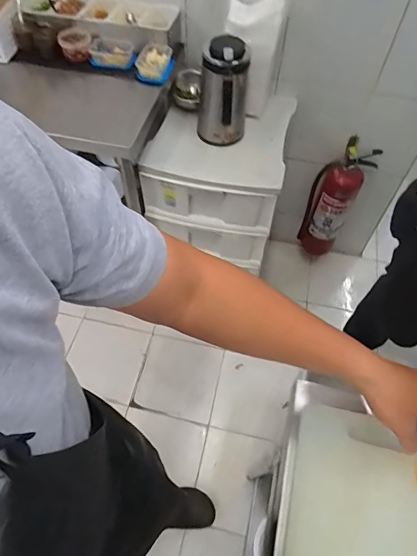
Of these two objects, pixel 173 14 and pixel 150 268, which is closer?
pixel 150 268

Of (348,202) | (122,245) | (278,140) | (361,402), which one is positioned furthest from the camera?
(348,202)

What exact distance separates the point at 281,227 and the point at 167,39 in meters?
0.915

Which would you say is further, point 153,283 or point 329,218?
point 329,218

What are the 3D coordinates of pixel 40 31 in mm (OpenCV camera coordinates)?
(-497, -728, 1169)

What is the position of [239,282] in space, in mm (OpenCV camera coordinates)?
(36, 5, 456)

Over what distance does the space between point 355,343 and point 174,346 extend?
1172 mm

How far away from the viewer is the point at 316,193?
1.478m

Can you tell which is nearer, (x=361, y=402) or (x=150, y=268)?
(x=150, y=268)

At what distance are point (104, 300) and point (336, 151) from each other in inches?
51.57

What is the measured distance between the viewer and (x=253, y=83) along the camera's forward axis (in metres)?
1.235

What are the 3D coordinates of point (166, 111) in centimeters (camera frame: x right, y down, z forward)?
(-13.7, -54.2, 128.7)

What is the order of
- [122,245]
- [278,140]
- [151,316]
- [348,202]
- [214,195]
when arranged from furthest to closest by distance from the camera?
1. [348,202]
2. [278,140]
3. [214,195]
4. [151,316]
5. [122,245]

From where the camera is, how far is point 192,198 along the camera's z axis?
1.115 m

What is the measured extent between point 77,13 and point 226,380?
1.313 metres

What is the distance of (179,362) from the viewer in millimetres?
1564

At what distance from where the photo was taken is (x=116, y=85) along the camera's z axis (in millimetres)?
1196

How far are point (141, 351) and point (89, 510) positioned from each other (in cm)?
120.5

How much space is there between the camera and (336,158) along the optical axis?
57.06 inches

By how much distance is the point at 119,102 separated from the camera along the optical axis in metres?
1.221

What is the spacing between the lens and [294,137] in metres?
1.510

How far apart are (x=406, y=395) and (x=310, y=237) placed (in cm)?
127.6

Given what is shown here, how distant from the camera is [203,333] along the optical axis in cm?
46.5
